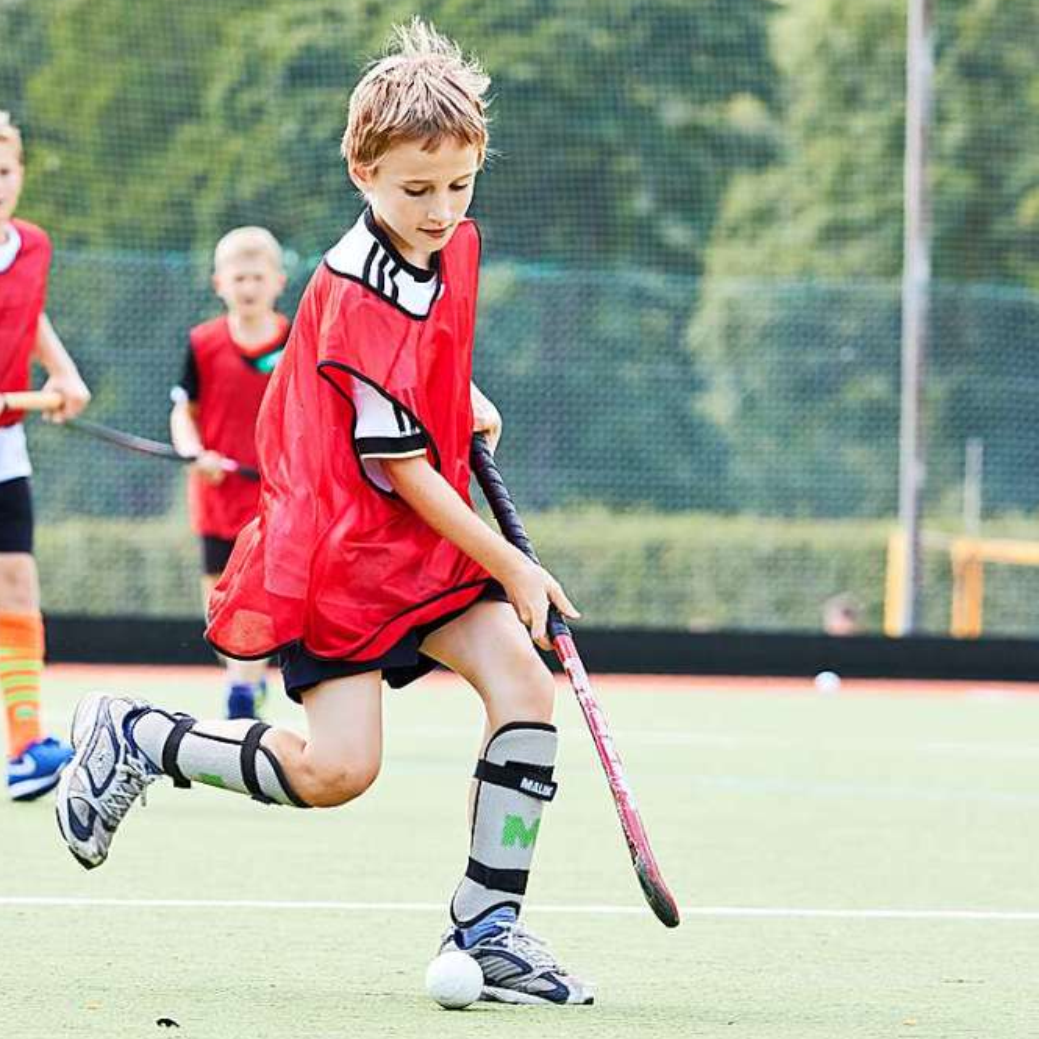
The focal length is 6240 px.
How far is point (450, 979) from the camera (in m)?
8.71
